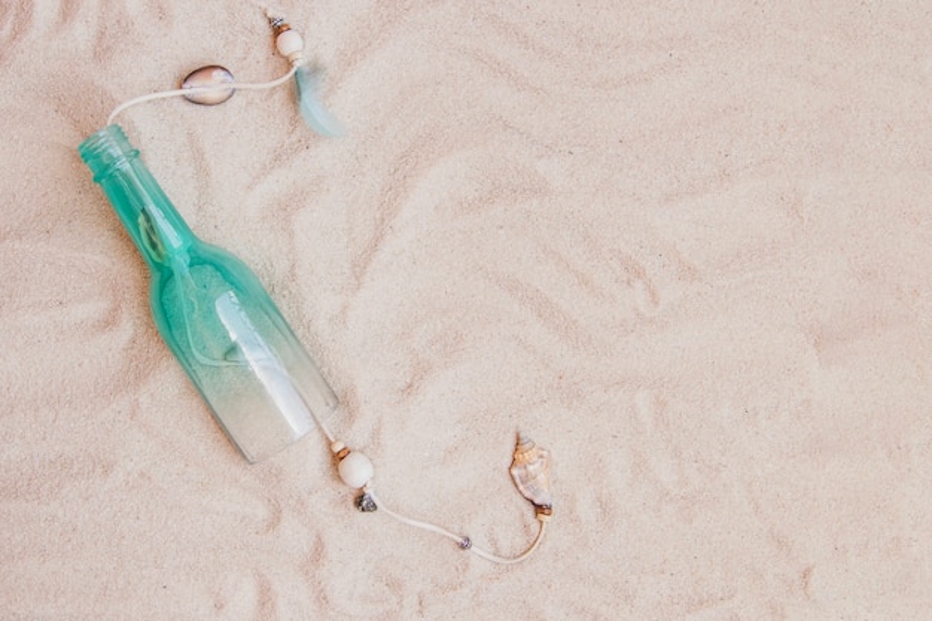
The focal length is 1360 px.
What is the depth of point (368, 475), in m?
0.660
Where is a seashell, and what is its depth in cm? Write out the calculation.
Location: (532, 472)
Opposite edges: (521, 434), (542, 508)
Apparent size = sqrt((542 - 521)**2 + (508 - 434)**2) = 77 px
True size ~ 3.8 cm
Distance from the camera = focal length * true size / apparent size = 1360 * 3.8 / 77 = 67.1 cm
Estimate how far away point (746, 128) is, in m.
0.682
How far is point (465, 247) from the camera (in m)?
0.675
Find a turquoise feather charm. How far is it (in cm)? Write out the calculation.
Location: (314, 104)
Opposite edges: (298, 67), (331, 137)
Apparent size = sqrt((331 - 298)**2 + (137 - 67)**2) = 77 px
True size ~ 3.8 cm
Distance from the camera = focal length * true size / apparent size = 1360 * 3.8 / 77 = 67.1 cm
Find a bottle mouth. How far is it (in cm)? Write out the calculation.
Location: (106, 151)
Opposite edges: (85, 163), (127, 139)
Apparent size = sqrt((127 - 85)**2 + (163 - 139)**2) = 48 px
True size ~ 2.2 cm
Distance from the camera = focal length * true size / apparent size = 1360 * 2.2 / 48 = 62.3 cm
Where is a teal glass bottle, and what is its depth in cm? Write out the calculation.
Location: (213, 313)
Opposite edges: (94, 134), (297, 438)
Apparent size = sqrt((297 - 94)**2 + (438 - 134)**2) = 366 px
True size ~ 17.1 cm
Distance from the camera = focal length * true size / apparent size = 1360 * 17.1 / 366 = 63.5 cm
